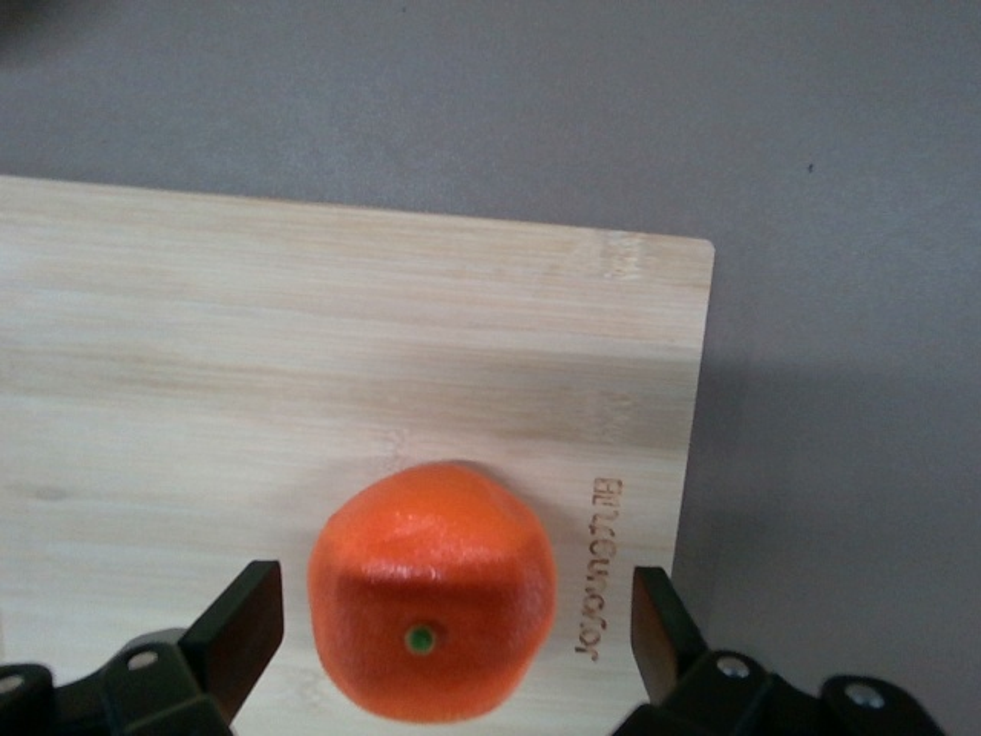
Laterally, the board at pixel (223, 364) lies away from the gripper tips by 0.083m to the left.
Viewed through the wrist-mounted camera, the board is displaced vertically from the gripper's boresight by 0.062m up.
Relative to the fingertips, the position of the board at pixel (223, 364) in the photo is higher.
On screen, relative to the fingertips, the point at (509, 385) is higher.
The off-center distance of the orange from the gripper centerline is 0.007m to the left.
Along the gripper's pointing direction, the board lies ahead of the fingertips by 0.045m.
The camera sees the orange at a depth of 0.158m.
